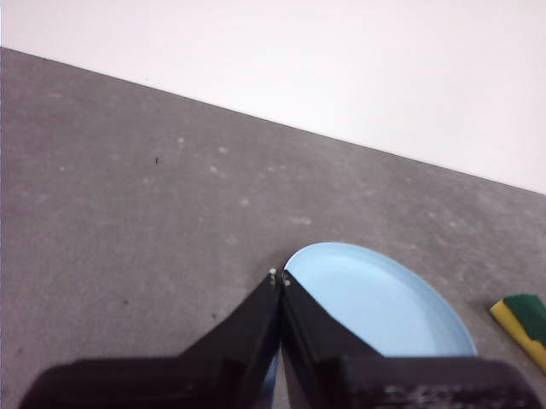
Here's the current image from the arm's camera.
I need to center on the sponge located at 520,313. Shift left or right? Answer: Right.
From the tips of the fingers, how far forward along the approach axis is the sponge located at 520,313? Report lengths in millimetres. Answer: Around 267 millimetres.
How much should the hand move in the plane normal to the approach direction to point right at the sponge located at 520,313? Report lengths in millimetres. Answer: Right: 282 millimetres, down: 206 millimetres.
